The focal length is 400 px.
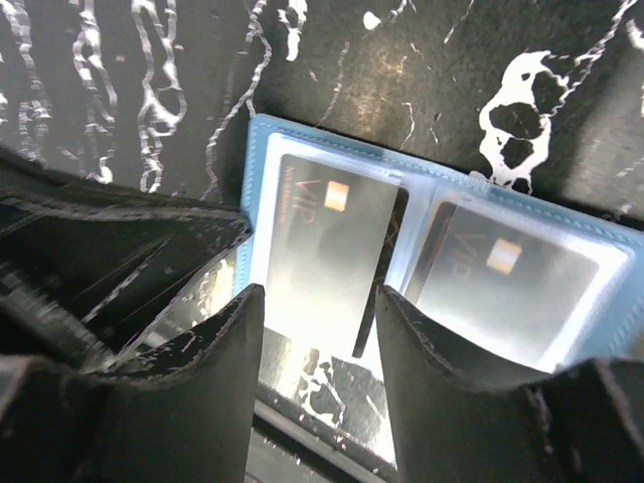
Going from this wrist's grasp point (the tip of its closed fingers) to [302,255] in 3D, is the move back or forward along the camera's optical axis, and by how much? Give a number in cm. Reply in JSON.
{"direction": "forward", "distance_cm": 2.8}

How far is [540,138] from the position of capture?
131 mm

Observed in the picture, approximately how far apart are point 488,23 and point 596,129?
48 millimetres

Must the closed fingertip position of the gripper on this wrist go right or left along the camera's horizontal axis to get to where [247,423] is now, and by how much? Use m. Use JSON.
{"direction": "left", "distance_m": 0.021}

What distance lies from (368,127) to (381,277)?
0.062 m

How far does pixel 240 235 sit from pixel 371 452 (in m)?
0.142

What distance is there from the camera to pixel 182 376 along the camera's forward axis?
2.67 inches

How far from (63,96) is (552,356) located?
0.907ft

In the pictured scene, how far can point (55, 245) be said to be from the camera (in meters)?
0.133

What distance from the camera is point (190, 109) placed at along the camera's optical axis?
18.7 centimetres

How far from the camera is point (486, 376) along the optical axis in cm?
6.5

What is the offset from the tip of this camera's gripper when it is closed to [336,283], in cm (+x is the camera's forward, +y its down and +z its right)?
(2.7, -0.3, 0.6)

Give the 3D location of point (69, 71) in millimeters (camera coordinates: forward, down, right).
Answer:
(213, -95, -140)

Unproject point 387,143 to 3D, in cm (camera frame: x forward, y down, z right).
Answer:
(15.3, -4.0, 2.4)

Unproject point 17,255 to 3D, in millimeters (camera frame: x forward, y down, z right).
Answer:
(122, 3, -97)

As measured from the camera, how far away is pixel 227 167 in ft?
0.624

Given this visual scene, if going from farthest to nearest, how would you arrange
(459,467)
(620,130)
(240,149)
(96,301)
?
(240,149)
(96,301)
(620,130)
(459,467)

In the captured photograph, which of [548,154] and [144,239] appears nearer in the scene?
[548,154]

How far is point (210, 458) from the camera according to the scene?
0.079m

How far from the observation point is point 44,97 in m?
0.229

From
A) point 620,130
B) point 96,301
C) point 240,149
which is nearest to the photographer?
point 620,130

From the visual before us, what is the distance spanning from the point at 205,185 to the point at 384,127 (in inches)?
3.86

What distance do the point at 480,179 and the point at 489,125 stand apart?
19 mm

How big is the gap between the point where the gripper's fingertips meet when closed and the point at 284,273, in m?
0.040

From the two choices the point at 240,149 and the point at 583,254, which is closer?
the point at 583,254

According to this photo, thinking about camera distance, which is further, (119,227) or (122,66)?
(122,66)

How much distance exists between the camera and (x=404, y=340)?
98 millimetres
